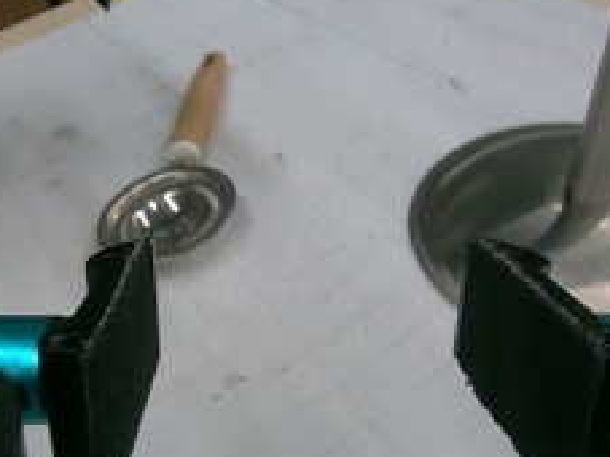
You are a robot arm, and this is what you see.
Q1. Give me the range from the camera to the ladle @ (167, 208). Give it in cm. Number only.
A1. 29.8

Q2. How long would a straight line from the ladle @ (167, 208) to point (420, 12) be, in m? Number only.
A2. 0.257

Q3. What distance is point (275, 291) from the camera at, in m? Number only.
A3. 0.264

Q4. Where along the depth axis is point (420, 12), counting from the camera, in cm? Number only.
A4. 44.3

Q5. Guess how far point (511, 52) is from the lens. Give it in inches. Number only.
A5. 15.3

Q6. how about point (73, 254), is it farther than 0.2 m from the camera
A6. yes

